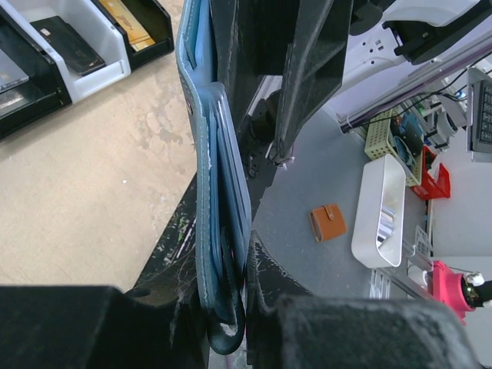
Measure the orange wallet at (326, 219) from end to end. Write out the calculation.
True size ≈ 7.7 cm
Endpoints: (322, 207), (332, 237)
Apparent size = √((332 − 322)² + (237 − 207)²) = 32 px
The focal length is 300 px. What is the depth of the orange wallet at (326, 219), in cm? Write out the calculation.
Distance = focal length × true size / apparent size = 300 × 7.7 / 32 = 72.2 cm
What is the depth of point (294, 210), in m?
0.69
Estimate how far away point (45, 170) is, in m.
0.43
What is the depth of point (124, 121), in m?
0.52
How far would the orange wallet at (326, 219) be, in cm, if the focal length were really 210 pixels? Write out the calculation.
Distance = focal length × true size / apparent size = 210 × 7.7 / 32 = 50.5 cm
